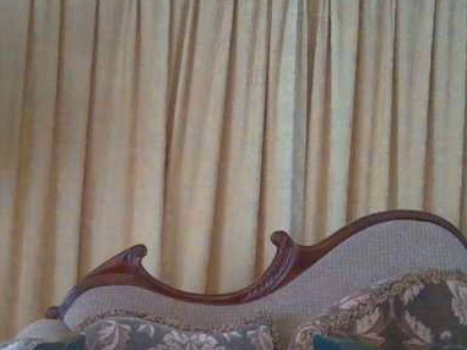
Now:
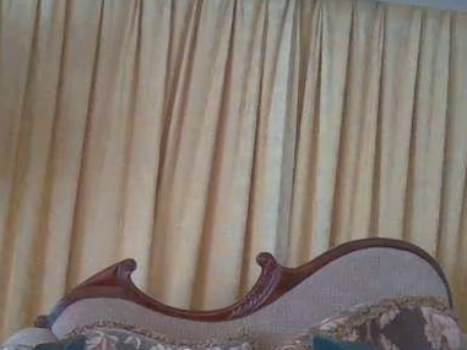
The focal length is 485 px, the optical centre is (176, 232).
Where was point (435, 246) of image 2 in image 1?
[459, 215]
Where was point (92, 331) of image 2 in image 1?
[104, 320]
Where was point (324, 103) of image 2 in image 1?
[335, 71]
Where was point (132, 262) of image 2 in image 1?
[143, 247]
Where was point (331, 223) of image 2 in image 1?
[348, 196]
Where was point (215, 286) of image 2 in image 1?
[230, 268]
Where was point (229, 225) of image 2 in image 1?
[242, 204]
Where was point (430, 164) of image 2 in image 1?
[450, 130]
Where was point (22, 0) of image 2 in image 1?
out of view
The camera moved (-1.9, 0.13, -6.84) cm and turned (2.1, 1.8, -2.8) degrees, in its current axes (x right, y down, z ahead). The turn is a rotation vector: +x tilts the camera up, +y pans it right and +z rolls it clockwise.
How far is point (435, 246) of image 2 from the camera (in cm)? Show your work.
In image 1: (459, 215)
Lens distortion: small
With the camera's turn undone = (459, 215) rotated by (-2.1, -1.8, 2.8) degrees = (439, 246)
Parallax in x = 439 − 435 = 4 px, too small to triangulate
Estimated depth ≈ 259.1 cm
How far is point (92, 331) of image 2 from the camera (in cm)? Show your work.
In image 1: (104, 320)
Lens distortion: small
With the camera's turn undone = (104, 320) rotated by (-2.1, -1.8, 2.8) degrees = (83, 335)
Parallax in x = 83 − 92 = -9 px, too small to triangulate
Estimated depth ≈ 166.5 cm
